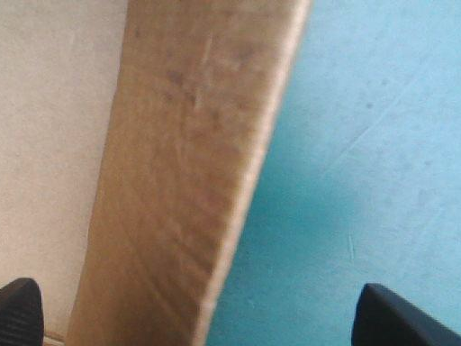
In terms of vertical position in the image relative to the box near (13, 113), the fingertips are further down.
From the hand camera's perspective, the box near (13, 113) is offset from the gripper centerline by 1.6 inches up.
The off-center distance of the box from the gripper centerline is 3.0 inches to the left.
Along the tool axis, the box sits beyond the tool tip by 3.3 inches.
